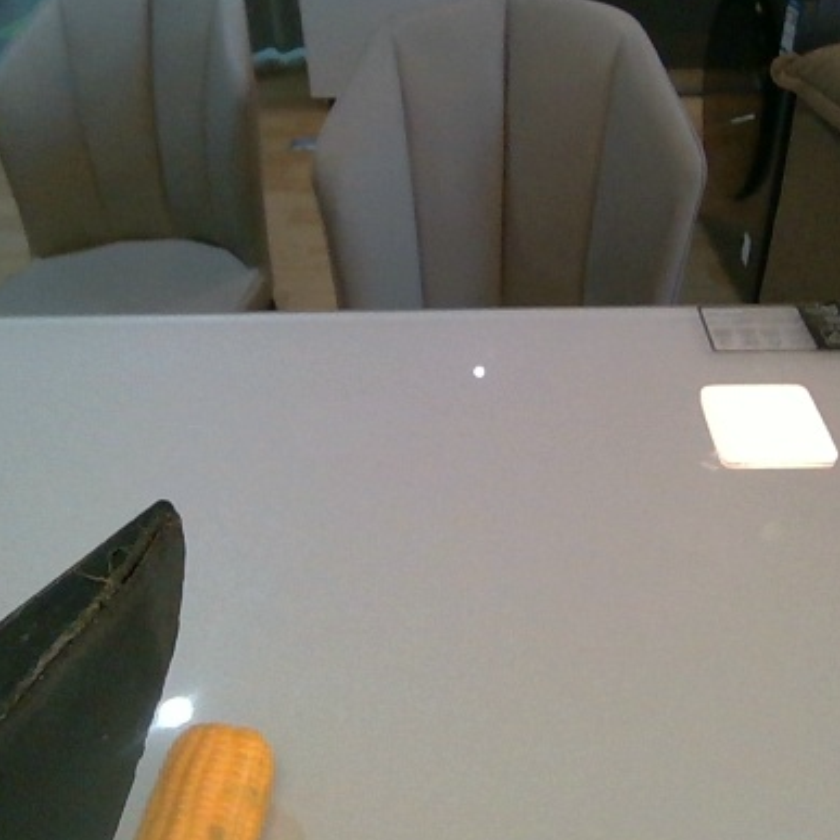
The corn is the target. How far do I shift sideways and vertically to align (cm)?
left by 12.2cm, down by 29.4cm
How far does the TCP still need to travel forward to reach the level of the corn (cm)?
15.0cm
